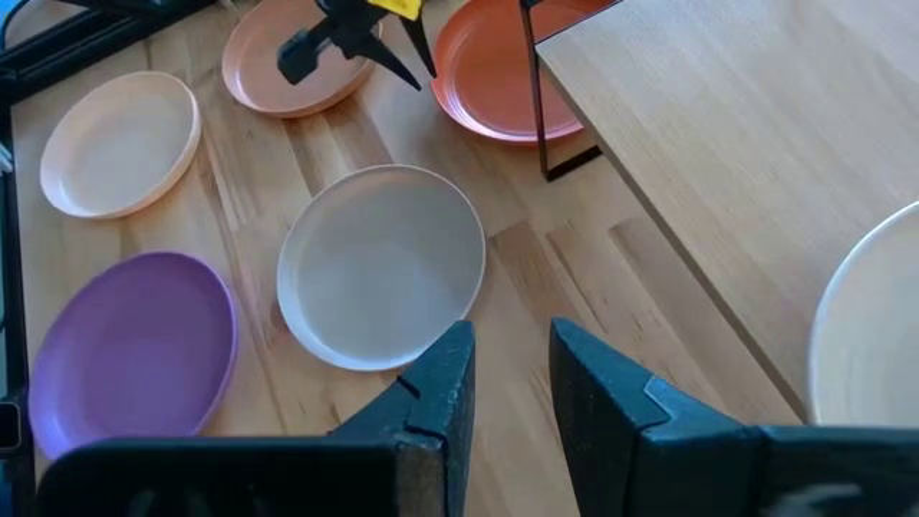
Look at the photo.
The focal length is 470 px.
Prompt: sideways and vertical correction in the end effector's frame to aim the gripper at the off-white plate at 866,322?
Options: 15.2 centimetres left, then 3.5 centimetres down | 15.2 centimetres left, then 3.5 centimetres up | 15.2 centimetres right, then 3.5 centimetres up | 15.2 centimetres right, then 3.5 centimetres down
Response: 15.2 centimetres right, then 3.5 centimetres down

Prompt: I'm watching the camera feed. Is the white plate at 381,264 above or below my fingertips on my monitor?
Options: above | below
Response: above

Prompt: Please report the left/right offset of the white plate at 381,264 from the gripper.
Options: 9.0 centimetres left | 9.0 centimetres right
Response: 9.0 centimetres left

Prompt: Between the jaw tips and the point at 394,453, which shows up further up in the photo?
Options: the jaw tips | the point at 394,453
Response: the jaw tips

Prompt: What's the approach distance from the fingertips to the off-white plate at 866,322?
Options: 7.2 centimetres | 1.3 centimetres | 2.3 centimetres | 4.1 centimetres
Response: 7.2 centimetres

